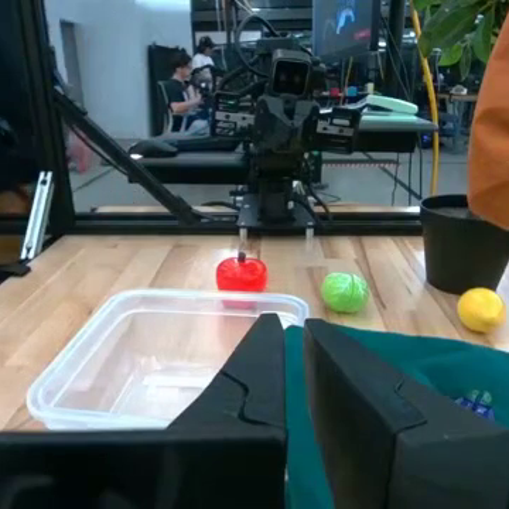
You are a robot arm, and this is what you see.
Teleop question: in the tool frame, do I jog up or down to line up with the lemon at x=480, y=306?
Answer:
Down.
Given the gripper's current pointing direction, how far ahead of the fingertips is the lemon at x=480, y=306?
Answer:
About 313 mm.
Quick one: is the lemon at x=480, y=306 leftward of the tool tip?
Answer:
No.
